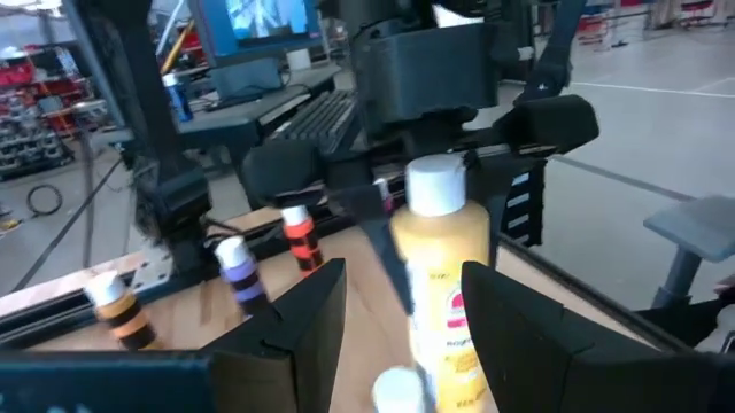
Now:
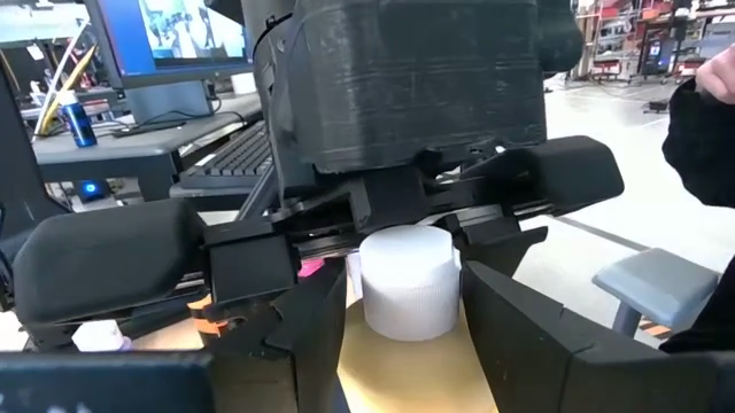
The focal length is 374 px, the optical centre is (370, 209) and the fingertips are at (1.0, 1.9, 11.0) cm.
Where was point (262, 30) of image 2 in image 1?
[356, 30]
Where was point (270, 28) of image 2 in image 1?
[362, 30]
